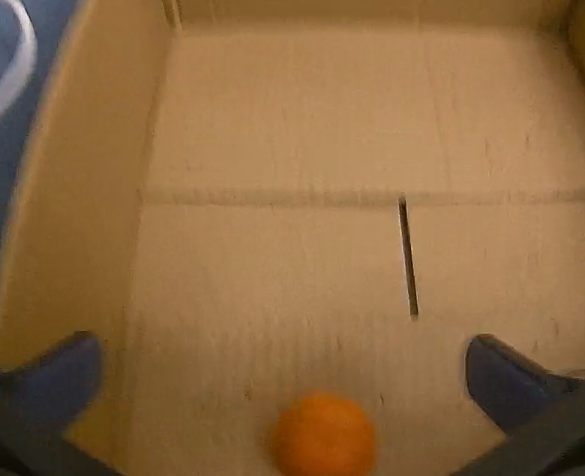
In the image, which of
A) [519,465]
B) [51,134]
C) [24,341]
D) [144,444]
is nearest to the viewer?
[519,465]

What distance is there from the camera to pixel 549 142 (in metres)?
0.293

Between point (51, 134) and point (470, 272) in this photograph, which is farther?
point (470, 272)

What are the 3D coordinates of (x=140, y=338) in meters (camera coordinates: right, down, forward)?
(-0.070, 0.047, 0.248)

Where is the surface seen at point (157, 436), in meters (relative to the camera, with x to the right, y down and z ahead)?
(-0.058, 0.087, 0.227)

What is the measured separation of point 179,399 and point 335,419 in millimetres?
73

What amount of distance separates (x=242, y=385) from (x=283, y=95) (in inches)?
6.46

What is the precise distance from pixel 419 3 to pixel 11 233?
27.6 centimetres

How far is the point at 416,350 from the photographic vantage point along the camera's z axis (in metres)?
0.246

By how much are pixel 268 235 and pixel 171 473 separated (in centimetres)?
12.2

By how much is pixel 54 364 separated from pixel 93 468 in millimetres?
51

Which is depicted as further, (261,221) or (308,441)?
(261,221)

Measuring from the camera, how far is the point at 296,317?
0.834ft

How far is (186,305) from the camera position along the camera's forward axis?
0.256 metres

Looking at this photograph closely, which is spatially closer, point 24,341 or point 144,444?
point 24,341

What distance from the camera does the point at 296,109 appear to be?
307mm

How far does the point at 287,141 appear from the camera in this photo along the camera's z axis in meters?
0.298

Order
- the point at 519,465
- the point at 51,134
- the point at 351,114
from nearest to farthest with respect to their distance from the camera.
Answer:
the point at 519,465 < the point at 51,134 < the point at 351,114

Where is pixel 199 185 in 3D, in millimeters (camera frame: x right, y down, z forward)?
(-48, -27, 285)

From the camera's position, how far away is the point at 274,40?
0.333 meters

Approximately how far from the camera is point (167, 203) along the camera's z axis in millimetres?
281

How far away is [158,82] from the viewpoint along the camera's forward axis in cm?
30.6

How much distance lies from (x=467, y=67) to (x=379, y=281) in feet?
0.506
